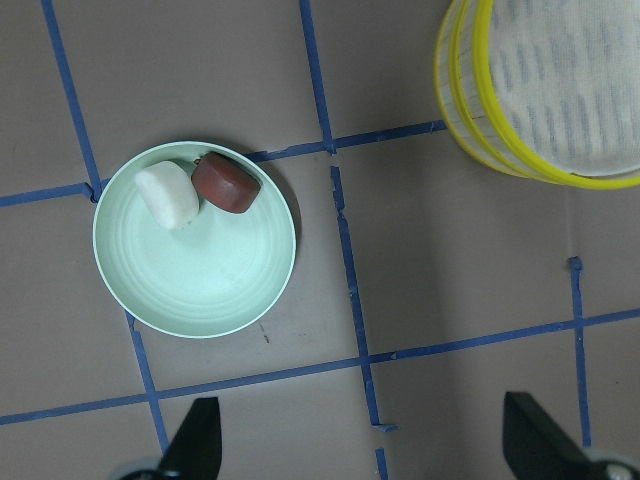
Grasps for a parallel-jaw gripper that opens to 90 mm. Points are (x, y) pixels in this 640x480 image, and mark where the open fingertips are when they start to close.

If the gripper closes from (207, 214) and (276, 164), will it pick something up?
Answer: Yes

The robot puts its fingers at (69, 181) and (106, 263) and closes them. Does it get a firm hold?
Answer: No

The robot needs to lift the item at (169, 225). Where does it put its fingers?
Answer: [[153, 145], [192, 227]]

